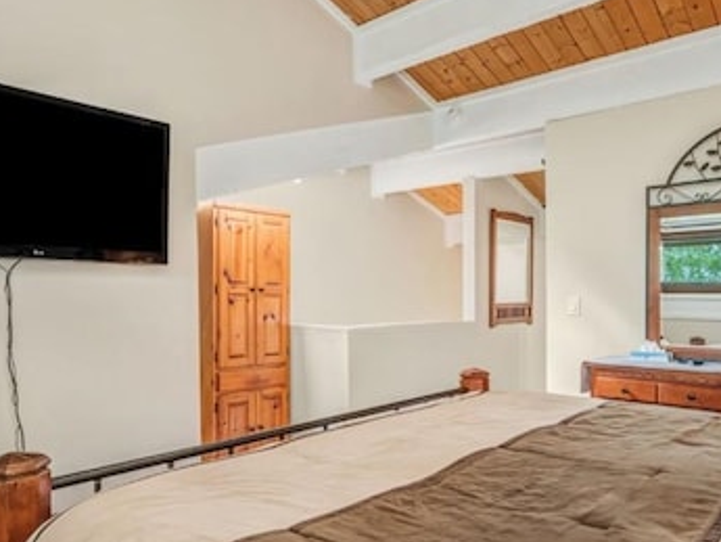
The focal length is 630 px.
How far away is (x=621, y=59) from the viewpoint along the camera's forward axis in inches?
155

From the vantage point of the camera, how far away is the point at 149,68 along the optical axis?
3193 millimetres

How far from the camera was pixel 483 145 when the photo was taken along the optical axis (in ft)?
17.5

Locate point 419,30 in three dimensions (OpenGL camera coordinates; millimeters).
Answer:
(371, 1458, -3901)

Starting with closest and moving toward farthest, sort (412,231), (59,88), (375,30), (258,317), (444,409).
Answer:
(444,409) → (59,88) → (375,30) → (258,317) → (412,231)

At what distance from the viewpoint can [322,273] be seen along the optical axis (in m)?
6.09

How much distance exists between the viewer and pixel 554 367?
14.1ft

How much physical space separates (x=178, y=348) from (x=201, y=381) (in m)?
0.43

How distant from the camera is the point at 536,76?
4.33 meters

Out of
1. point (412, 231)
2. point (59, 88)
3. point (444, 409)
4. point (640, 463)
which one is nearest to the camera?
point (640, 463)

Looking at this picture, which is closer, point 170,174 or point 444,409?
point 444,409

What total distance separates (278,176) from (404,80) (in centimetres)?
143

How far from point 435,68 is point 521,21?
1174 millimetres

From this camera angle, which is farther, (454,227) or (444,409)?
(454,227)

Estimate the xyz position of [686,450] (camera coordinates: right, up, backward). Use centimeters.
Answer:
(93, -51, -171)

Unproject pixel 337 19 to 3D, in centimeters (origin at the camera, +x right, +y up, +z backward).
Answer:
(-13, 160, -414)

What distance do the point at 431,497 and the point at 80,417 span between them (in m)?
2.06

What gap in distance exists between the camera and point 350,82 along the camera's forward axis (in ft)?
14.0

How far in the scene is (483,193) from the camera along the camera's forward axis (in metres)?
5.82

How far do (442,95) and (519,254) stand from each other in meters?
2.21

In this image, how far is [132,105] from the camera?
3.12m

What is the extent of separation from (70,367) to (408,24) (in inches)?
107
